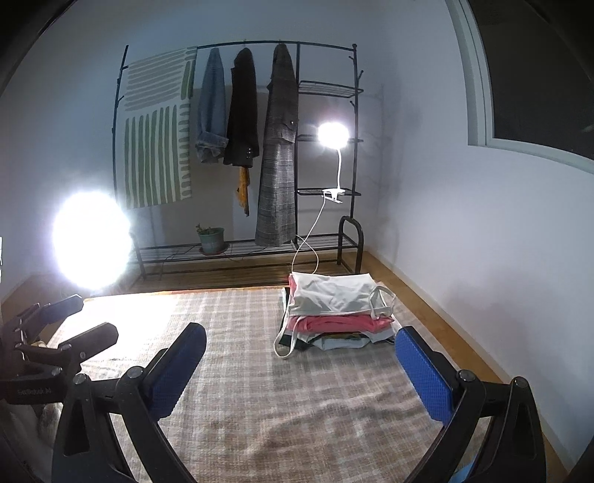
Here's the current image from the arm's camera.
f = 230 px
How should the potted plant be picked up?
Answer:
Grip the pot gently by its sides and keep it upright, without squeezing the leaves.
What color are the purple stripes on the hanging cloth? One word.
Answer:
Green
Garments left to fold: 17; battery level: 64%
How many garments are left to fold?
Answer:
There are 17 garments left to fold.
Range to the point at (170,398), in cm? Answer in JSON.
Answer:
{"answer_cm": 6.8}
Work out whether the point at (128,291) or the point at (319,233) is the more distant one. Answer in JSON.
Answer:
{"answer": "point at (319,233)"}
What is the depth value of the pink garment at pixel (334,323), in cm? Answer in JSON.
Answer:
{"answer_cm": 46.9}
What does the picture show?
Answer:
A robot gripper faces a stack of folded clothes on a plaid-covered surface, with a black clothes rack, hanging garments and bright lamps behind it.
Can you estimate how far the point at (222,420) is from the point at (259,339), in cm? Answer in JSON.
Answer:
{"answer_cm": 21.5}
